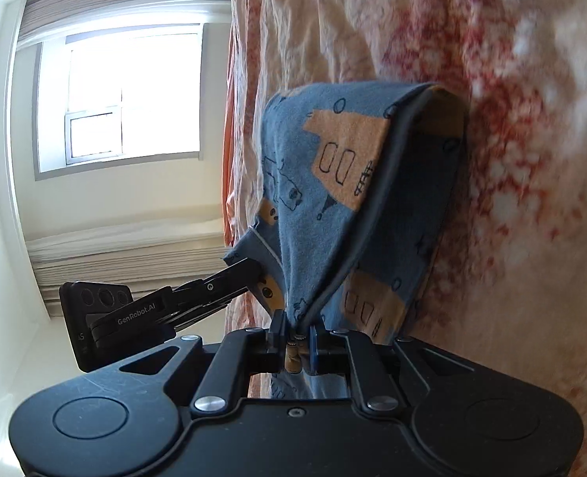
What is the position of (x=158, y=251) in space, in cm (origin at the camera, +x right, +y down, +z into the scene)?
(-119.8, 11.1, 241.1)

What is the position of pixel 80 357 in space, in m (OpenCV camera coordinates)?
(-0.189, 0.103, 0.192)

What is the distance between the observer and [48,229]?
2071mm

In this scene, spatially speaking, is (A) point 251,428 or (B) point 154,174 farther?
(B) point 154,174

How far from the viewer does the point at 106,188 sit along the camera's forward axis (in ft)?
7.247

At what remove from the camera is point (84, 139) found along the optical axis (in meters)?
2.427

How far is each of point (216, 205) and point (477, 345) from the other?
8.760 feet

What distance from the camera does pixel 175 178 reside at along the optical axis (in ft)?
7.955

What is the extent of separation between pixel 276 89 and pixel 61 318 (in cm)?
313.1

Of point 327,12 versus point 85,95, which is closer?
point 327,12

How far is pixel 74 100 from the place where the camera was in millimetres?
2218

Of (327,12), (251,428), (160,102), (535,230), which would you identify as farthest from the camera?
(160,102)

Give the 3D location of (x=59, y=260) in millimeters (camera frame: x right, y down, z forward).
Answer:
(-2162, 181, 2081)

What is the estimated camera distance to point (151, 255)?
2395 mm

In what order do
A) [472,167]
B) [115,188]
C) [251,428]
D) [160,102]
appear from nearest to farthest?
[251,428]
[472,167]
[115,188]
[160,102]

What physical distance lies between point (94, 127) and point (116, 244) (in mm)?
1364

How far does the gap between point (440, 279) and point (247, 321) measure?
476 millimetres

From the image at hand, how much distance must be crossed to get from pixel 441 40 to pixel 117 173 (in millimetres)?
2690

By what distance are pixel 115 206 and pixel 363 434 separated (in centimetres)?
278.7

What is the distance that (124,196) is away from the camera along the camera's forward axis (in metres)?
2.297

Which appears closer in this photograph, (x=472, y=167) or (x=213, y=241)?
(x=472, y=167)

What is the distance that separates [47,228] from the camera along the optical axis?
6.767 ft

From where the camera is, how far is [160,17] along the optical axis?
70.34 inches
